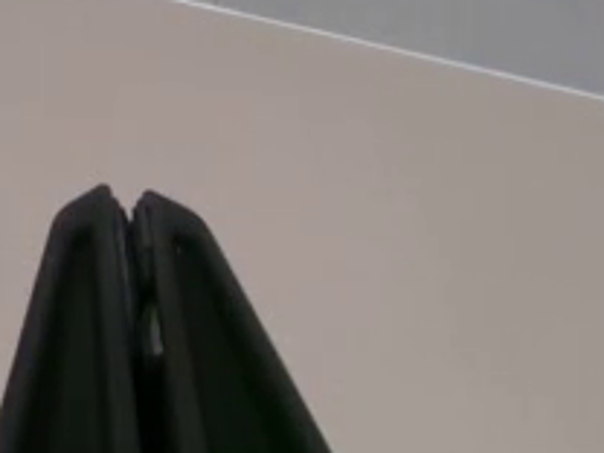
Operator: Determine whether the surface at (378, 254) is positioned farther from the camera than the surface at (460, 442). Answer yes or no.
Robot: yes
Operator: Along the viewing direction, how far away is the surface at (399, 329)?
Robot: About 45.6 centimeters from the camera.
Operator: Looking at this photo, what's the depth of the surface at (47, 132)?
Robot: Estimated at 51.7 centimeters.
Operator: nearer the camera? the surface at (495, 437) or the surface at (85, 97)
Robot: The closer one is the surface at (495, 437).
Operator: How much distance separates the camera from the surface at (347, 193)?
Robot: That's 52.9 centimeters.
